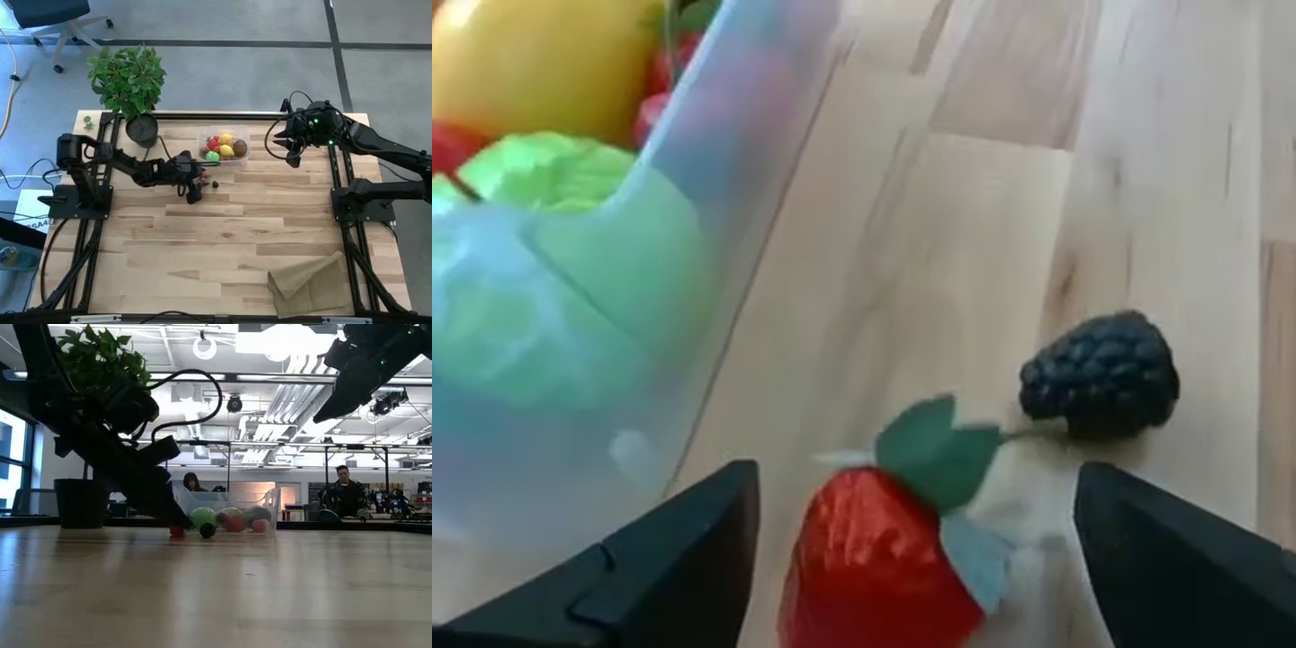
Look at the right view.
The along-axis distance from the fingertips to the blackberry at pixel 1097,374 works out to 0.5 inches.
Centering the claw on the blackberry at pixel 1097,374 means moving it 1.1 inches to the right and 0.7 inches up.
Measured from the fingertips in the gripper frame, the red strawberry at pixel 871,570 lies 0.4 inches to the left, 0.0 inches down and 0.8 inches back.
